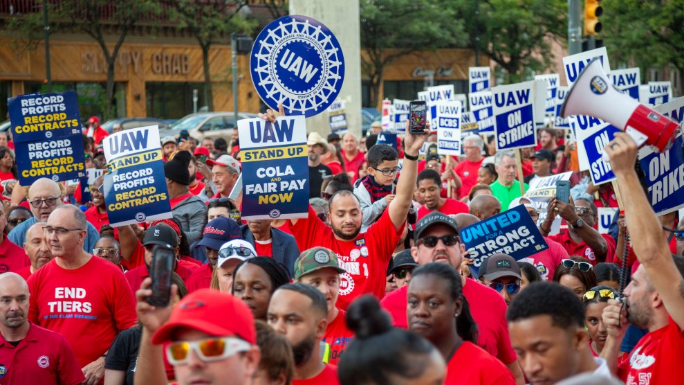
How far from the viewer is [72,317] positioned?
6.55 meters

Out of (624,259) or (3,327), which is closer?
(624,259)

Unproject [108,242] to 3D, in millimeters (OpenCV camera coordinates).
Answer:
(-1905, 403, 7871)

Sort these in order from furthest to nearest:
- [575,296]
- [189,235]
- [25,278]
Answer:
[189,235]
[25,278]
[575,296]

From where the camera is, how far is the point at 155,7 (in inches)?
1583

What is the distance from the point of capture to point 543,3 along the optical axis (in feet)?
166

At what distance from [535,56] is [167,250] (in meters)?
57.5

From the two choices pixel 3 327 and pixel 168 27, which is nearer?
pixel 3 327

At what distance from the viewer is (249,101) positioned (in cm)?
4884

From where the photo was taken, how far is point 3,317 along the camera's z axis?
19.6 feet

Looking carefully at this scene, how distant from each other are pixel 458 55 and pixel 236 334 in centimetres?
5631

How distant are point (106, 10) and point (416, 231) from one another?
127 ft

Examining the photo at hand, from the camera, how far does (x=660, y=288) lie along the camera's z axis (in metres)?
4.46

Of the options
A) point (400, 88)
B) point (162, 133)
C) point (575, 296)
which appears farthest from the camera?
point (400, 88)

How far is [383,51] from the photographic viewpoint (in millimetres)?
52781

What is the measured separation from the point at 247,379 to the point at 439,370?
27.3 inches

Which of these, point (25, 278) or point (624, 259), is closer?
point (624, 259)

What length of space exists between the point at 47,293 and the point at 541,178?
6.91m

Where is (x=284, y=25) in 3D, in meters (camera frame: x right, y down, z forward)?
(-0.50, -1.44, 8.34)

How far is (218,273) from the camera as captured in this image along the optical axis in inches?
244

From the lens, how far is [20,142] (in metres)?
10.5

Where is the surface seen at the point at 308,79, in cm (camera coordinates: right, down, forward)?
(-28, -97, 827)

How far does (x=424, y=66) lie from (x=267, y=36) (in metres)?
49.9
